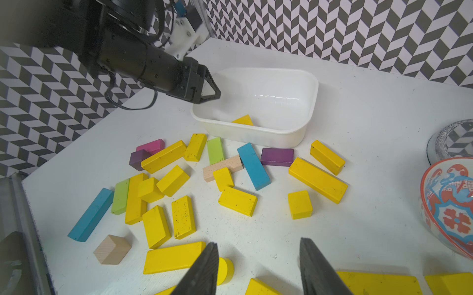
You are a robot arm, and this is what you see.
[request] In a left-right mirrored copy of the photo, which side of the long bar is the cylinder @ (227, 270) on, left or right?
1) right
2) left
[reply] 1) right
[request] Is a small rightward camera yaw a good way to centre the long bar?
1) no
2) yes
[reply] 2) yes
